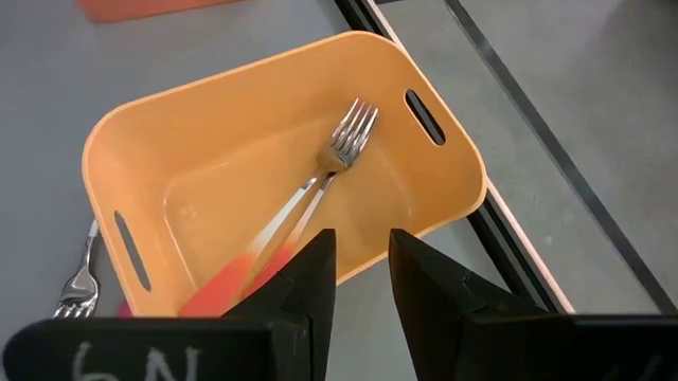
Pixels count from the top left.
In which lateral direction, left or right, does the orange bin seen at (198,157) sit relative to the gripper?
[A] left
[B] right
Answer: [A] left
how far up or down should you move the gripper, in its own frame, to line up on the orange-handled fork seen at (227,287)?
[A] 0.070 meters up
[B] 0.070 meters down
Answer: [B] 0.070 meters down
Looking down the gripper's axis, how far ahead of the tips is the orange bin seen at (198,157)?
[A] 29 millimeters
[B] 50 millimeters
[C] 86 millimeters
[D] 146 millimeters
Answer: [D] 146 millimeters
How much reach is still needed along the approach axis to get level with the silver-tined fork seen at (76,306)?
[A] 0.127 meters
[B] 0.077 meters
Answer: [B] 0.077 meters
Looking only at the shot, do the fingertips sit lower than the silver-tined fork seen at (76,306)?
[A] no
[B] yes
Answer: [A] no
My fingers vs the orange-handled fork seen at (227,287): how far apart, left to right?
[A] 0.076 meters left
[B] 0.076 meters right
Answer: [A] 0.076 meters left
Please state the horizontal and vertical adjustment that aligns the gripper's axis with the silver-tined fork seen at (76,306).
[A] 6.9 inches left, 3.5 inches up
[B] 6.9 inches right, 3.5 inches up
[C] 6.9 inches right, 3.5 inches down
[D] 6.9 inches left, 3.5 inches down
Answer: [D] 6.9 inches left, 3.5 inches down
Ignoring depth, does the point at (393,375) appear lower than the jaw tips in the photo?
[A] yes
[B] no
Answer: [A] yes
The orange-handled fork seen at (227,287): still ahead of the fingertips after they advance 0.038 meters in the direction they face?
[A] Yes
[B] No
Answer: [A] Yes
